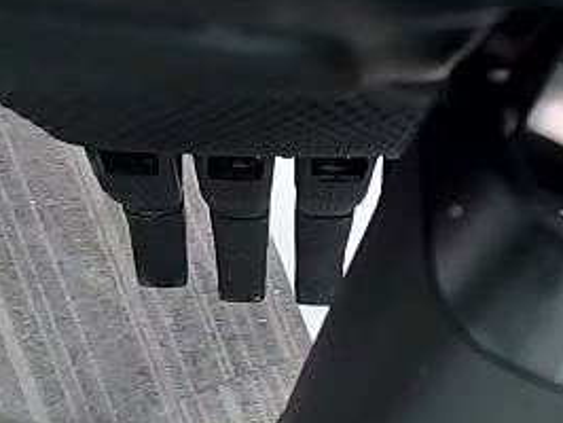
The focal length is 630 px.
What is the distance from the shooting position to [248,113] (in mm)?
72

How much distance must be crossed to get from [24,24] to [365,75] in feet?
0.095

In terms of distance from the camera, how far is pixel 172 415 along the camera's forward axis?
599mm

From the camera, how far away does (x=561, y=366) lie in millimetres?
45

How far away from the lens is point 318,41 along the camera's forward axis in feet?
0.183

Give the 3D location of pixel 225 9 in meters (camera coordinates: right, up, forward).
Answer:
(-0.004, 0.015, 0.054)

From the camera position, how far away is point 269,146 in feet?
0.265

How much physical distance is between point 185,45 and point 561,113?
0.101ft

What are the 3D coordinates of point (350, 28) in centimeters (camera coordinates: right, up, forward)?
(0.6, 1.4, 5.4)

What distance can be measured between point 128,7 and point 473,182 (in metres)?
0.030

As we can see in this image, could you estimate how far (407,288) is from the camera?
1.91 inches

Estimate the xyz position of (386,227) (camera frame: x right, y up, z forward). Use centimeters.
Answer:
(0.9, -0.1, 5.2)

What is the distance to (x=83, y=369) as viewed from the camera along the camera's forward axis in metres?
0.597

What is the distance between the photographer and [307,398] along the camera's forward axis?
2.28 inches

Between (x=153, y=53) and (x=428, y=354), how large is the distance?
0.035m

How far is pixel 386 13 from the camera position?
0.053 m
